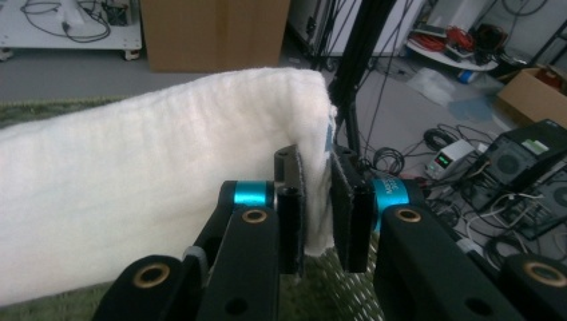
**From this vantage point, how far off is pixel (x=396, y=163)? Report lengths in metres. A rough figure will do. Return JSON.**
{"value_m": 1.44}

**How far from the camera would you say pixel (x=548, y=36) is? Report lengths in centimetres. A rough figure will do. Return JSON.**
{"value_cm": 229}

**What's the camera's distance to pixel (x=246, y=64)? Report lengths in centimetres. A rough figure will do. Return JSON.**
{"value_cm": 183}

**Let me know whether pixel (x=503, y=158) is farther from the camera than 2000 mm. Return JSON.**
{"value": false}

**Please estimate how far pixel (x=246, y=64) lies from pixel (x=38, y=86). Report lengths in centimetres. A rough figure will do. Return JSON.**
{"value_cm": 106}

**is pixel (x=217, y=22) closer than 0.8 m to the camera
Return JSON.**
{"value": false}

